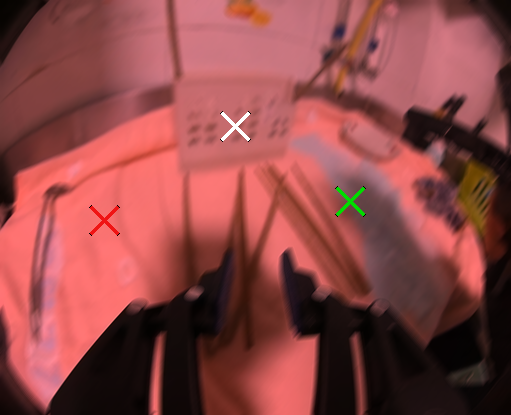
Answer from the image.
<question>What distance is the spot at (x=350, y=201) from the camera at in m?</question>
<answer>0.292</answer>
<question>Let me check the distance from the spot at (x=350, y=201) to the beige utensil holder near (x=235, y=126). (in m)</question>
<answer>0.210</answer>
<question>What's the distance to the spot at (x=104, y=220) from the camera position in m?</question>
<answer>0.195</answer>
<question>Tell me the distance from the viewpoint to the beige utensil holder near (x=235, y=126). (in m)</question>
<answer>0.255</answer>
